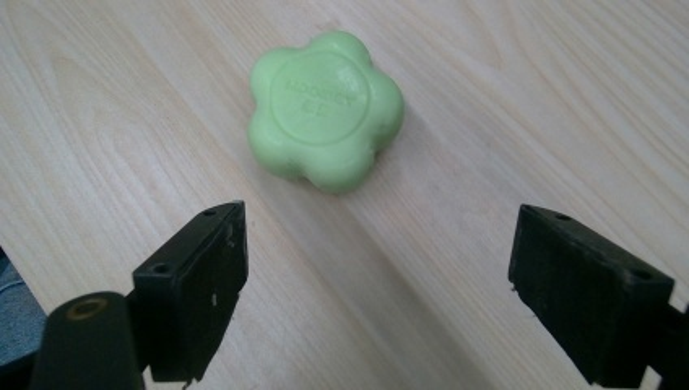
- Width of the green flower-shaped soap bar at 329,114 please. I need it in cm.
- Close to 5.6 centimetres.
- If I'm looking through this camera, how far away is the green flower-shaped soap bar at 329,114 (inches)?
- Roughly 5.2 inches from the viewpoint.
